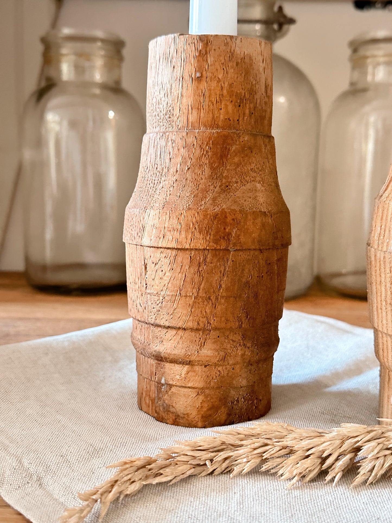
Longest side of the clear glass bottle at x=78, y=162 — how long?
~19.4 cm
Determine the physical width of the clear glass bottle at x=78, y=162.
~8.8 cm
How long do you think the wooden candle holder at x=205, y=232 is?
~19.0 cm
Please work out how wide the wooden candle holder at x=205, y=232 is.
~8.2 cm
Measure longest side of the glass jar rim at x=82, y=36.
~6.1 cm
What is the depth value of the clear glass bottle at x=78, y=162?
~67.1 cm
Seen from the camera, which is farther off, the wooden candle holder at x=205, y=232 or the glass jar rim at x=82, y=36?
The glass jar rim
